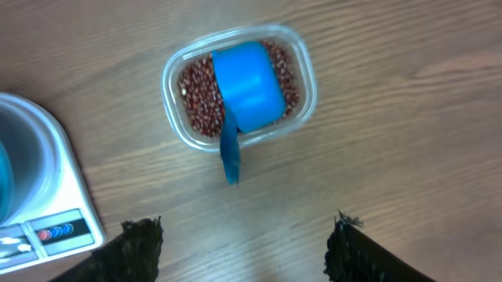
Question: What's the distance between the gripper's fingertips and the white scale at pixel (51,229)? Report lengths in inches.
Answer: The separation between the fingertips and the white scale measures 13.8 inches.

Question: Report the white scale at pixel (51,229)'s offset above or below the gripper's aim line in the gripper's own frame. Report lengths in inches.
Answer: For the arm to point straight at the white scale at pixel (51,229), its up/down shift in the tool frame is 6.7 inches down.

